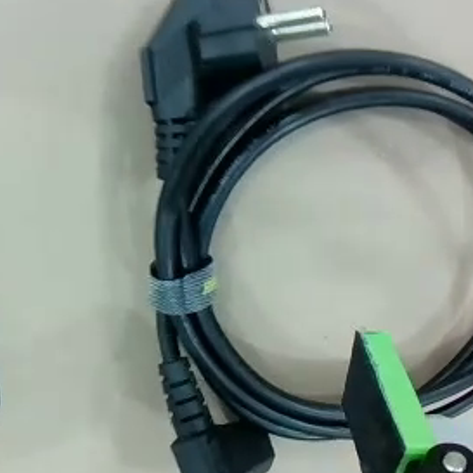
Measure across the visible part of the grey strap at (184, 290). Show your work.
True size ≈ 2.1 cm
Endpoints: (149, 298), (215, 284)
Size in pixels = √((215 - 149)² + (298 - 284)²) = 67 px
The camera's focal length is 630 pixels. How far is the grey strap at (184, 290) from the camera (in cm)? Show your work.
Distance from the camera = focal length × true size / size in pixels = 630 × 2.1 / 67 = 19.7 cm
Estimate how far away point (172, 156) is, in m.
0.184
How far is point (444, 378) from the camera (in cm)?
21.9
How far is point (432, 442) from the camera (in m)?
0.102
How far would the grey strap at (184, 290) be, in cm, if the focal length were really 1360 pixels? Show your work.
Distance from the camera = focal length × true size / size in pixels = 1360 × 2.1 / 67 = 42.6 cm
